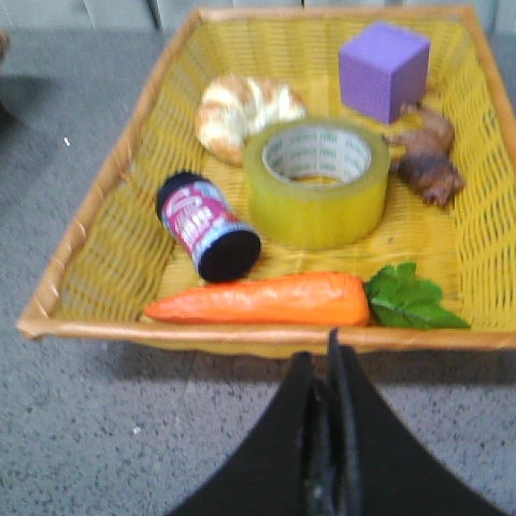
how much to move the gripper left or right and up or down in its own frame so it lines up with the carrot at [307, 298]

Left by 0.9 centimeters and down by 6.8 centimeters

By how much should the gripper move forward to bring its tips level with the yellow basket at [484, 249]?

23.4 centimeters

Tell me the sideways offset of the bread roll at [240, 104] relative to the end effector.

Left by 7.0 centimeters

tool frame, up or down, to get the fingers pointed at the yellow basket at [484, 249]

Down

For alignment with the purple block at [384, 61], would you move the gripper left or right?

Right

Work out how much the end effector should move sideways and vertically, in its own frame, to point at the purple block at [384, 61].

Right by 5.3 centimeters and up by 5.9 centimeters

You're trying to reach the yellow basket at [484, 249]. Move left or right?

Right

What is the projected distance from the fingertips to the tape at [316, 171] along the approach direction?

34.4 centimeters

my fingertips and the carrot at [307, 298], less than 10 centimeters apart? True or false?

False

